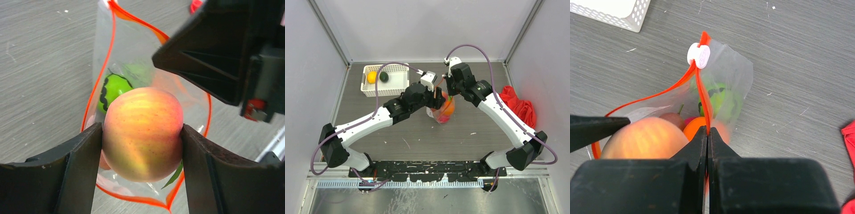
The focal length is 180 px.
| far object the spot at (664, 139) vs the light green fruit @ (723, 99) | The light green fruit @ (723, 99). |
| the spot at (848, 112) range from camera | 41.0 cm. |
| the spot at (608, 113) z-depth | 40.1 cm. |
| 3D distance between the light green fruit @ (723, 99) and the spot at (681, 32) | 19.0 cm. |
| lens-to-spot at (681, 32) distance | 41.5 cm. |
